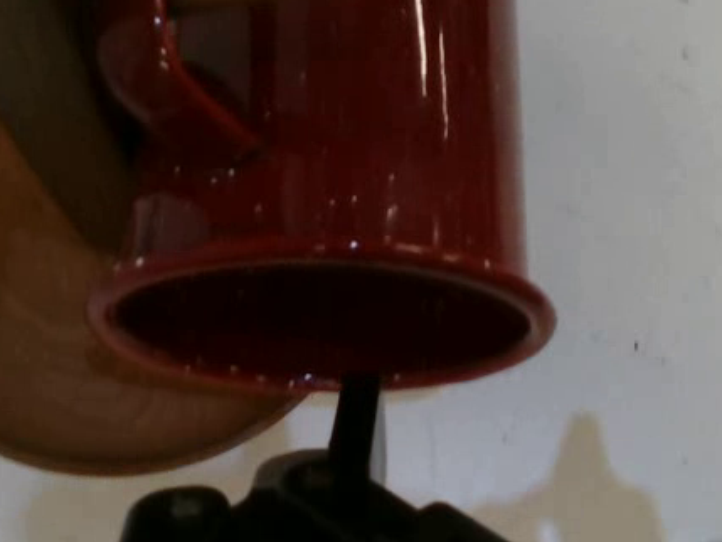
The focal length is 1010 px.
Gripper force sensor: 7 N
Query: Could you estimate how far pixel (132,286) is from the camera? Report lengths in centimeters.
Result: 20.2 cm.
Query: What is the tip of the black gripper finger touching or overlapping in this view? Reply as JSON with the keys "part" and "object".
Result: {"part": "rim", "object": "red mug"}
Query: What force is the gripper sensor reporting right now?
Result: The gripper force sensor reads 7 N.
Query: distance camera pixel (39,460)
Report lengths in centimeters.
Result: 29.0 cm.
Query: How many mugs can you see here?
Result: There is one mug.
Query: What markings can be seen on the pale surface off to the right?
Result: It has a few small dark specks scattered on it.
